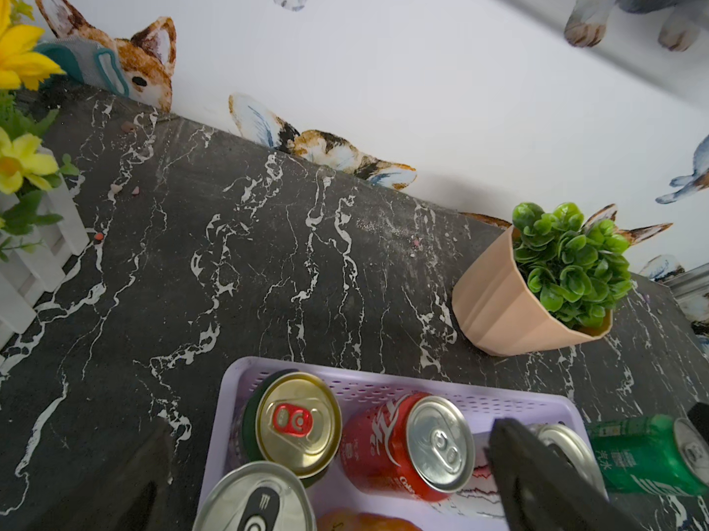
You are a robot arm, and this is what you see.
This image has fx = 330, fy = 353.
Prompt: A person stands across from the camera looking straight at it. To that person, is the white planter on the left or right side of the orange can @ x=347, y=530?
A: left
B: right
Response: B

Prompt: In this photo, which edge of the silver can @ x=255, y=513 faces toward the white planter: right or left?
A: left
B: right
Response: A

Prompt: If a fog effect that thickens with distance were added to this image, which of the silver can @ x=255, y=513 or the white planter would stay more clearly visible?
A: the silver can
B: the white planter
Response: A

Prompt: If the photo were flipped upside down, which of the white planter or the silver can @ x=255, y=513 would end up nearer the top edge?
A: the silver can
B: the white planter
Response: A

